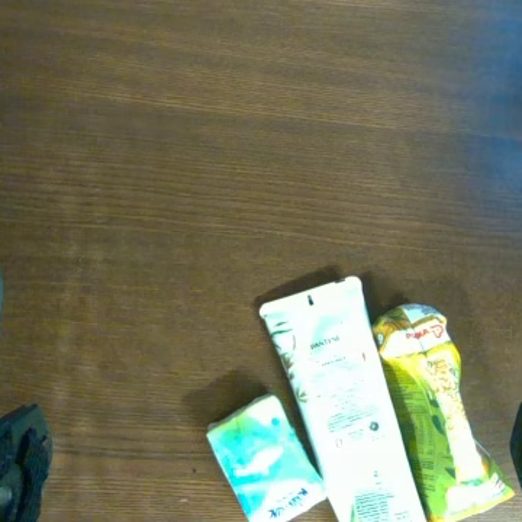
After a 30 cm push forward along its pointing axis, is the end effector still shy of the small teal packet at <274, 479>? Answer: no
